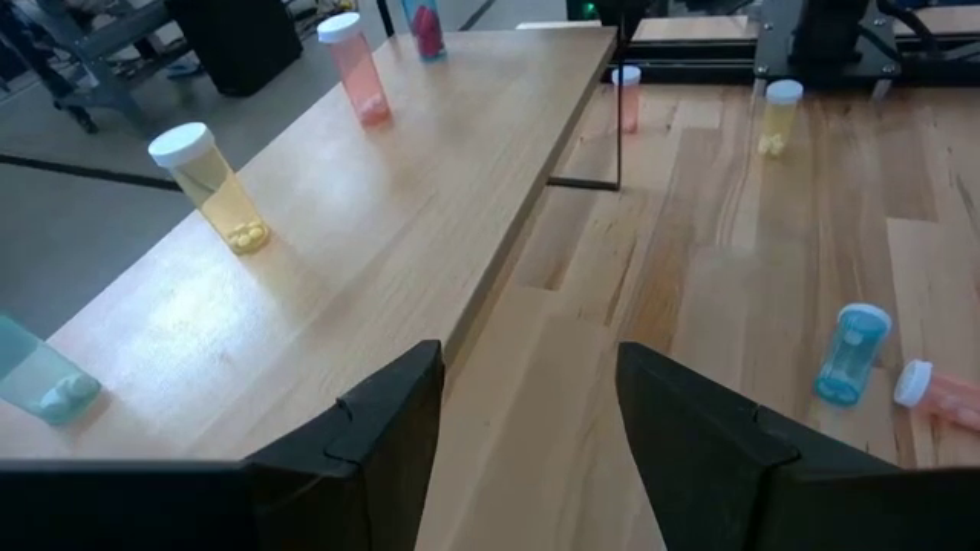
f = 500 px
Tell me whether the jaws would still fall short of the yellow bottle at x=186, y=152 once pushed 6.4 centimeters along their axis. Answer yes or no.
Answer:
yes
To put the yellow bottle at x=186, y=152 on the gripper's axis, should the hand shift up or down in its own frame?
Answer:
up
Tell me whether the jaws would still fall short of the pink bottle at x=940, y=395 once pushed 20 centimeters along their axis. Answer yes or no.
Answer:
no
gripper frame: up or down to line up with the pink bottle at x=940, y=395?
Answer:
down
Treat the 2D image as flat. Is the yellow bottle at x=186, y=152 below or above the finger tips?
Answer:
above
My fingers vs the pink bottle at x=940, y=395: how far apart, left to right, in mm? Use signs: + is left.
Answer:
-233
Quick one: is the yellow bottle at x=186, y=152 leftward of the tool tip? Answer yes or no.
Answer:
yes
